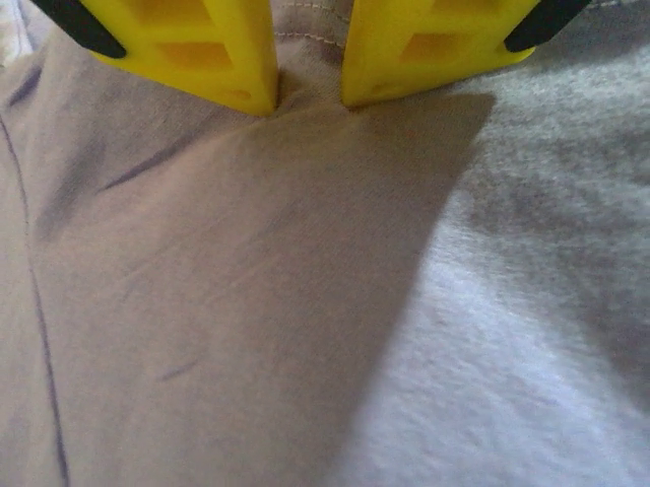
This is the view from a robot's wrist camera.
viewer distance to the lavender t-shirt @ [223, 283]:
3 inches
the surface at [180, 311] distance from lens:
3 inches
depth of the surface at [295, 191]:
3 inches
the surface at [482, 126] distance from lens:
3 inches
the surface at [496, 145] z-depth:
3 inches
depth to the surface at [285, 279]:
3 inches
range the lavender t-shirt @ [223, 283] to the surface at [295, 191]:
1 inch
